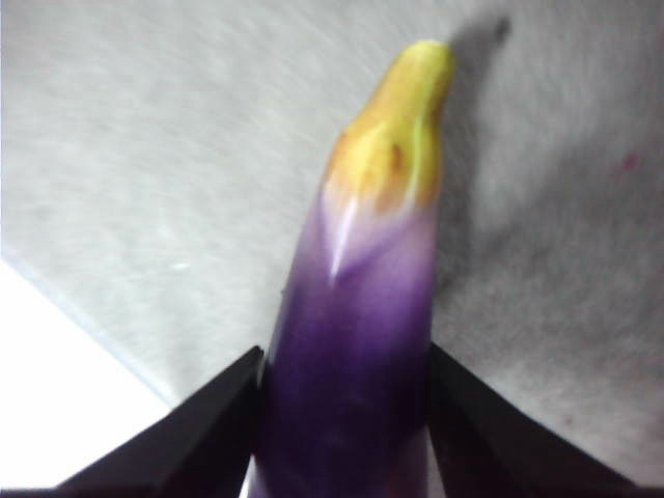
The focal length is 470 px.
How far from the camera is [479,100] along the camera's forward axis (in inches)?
4.24

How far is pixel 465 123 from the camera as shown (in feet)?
0.360

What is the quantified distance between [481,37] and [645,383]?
90 mm

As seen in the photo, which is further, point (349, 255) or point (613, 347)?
point (613, 347)

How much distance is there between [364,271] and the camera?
8.8cm

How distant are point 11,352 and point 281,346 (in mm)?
137

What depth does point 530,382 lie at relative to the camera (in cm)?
12.0

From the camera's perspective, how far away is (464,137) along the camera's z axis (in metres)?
0.111

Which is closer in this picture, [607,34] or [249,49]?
[607,34]

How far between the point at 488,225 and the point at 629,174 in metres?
0.031

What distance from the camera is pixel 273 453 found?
0.092 meters

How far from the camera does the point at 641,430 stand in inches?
4.52

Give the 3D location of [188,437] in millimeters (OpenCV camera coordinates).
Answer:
(-25, 32, 79)

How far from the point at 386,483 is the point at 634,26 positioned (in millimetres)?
104

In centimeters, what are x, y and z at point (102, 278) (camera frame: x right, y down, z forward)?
(-7.7, 1.0, 15.2)

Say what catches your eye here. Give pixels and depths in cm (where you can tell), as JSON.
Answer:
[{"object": "grey table", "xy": [157, 157]}, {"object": "eggplant", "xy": [364, 291], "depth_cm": 8.8}]

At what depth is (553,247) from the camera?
0.362 feet
